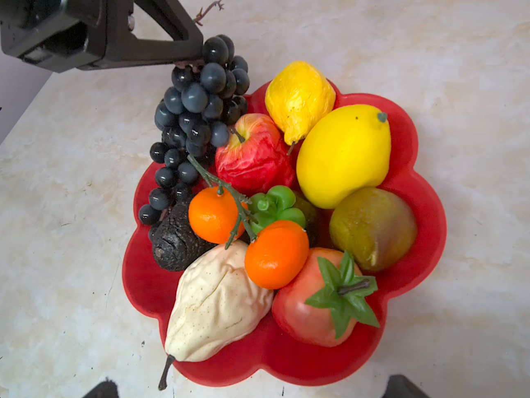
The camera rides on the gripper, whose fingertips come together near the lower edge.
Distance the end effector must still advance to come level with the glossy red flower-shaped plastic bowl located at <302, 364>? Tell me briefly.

The glossy red flower-shaped plastic bowl located at <302, 364>: 62 mm.

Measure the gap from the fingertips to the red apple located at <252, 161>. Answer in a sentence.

Distance is 172 mm.

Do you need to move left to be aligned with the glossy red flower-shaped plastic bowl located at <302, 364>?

No.

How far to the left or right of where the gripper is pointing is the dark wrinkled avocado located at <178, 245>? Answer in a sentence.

It's 59 mm left.

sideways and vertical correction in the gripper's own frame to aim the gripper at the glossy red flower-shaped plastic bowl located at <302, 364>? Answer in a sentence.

The sideways and vertical offset from the gripper's axis to the glossy red flower-shaped plastic bowl located at <302, 364> is 30 mm right and 58 mm down.

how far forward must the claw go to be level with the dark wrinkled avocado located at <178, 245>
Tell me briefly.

127 mm.

